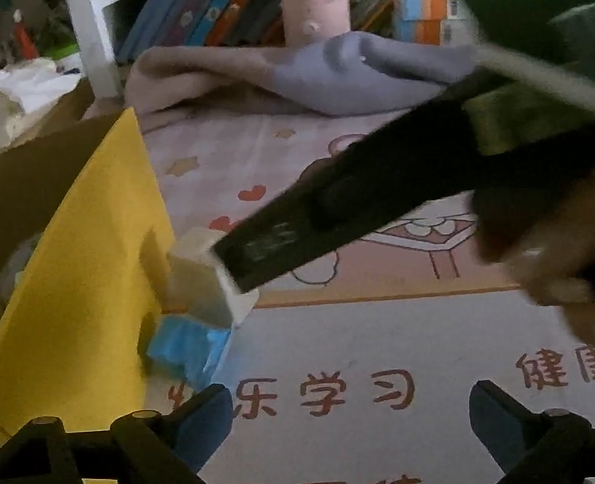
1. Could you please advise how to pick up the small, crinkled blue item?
Pinch it gently.
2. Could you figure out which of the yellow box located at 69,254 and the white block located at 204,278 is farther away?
The white block
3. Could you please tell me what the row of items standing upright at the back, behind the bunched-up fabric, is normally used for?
They look like books, which are normally used for reading.
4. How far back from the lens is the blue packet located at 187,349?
24.5 centimeters
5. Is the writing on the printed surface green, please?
No, the writing is reddish-brown.
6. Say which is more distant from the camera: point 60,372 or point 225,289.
Point 225,289
